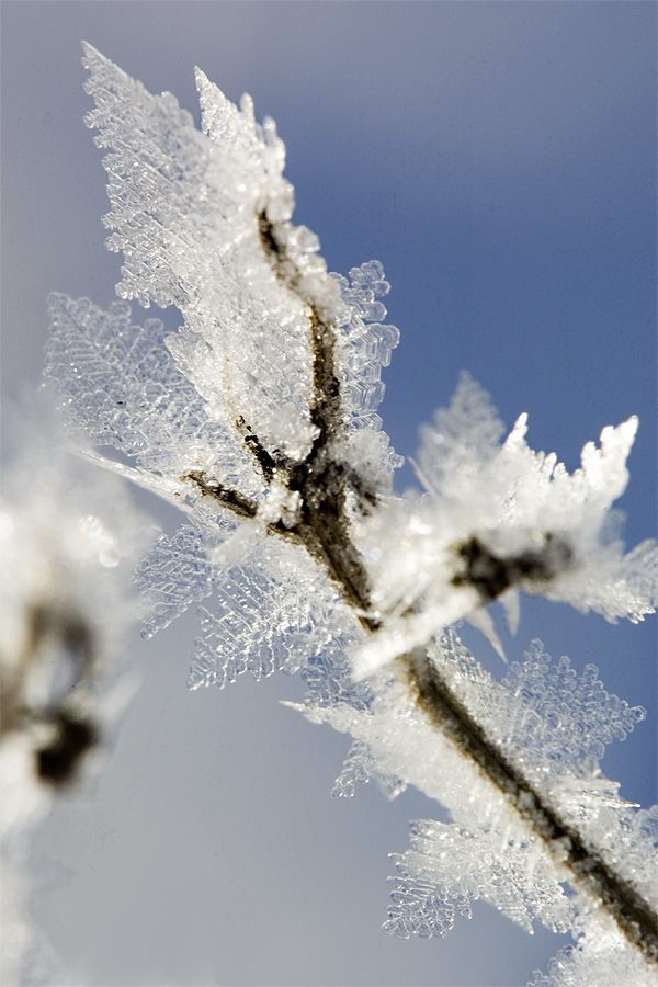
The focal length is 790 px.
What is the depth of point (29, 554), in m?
0.05
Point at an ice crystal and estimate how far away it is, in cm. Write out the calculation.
Pixel: (469, 880)
Edge pixels: (390, 880), (559, 886)
Size in pixels = √((559 - 390)² + (886 - 880)²) = 169 px
Real size ≈ 1.2 cm
Depth = focal length · real size / size in pixels = 790 · 1.2 / 169 = 5.6 cm
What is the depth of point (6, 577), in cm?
4.7
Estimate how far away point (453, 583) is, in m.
0.04
